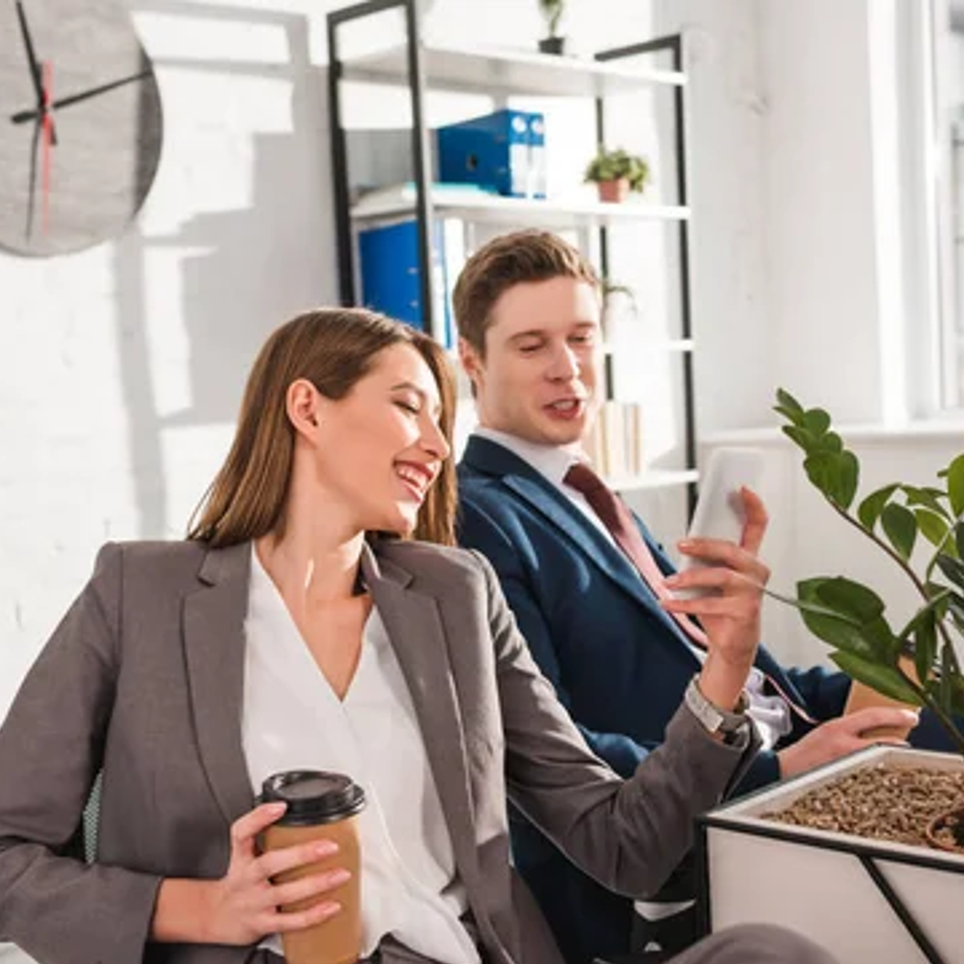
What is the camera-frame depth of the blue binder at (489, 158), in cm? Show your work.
Edge pixels: (435, 153), (545, 153)
Physical span parallel to the image plane ~ 25.3 cm
Span in the image = 545 - 435 = 110 px
Focal length ~ 1530 px
Distance = focal length * physical span / span in the image = 1530 * 25.3 / 110 = 351.9 cm
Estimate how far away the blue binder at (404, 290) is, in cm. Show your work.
Edge pixels: (439, 221), (439, 343)
Physical span parallel to the image plane ~ 27.3 cm
Span in the image = 343 - 221 = 122 px
Distance = focal length * physical span / span in the image = 1530 * 27.3 / 122 = 342.4 cm
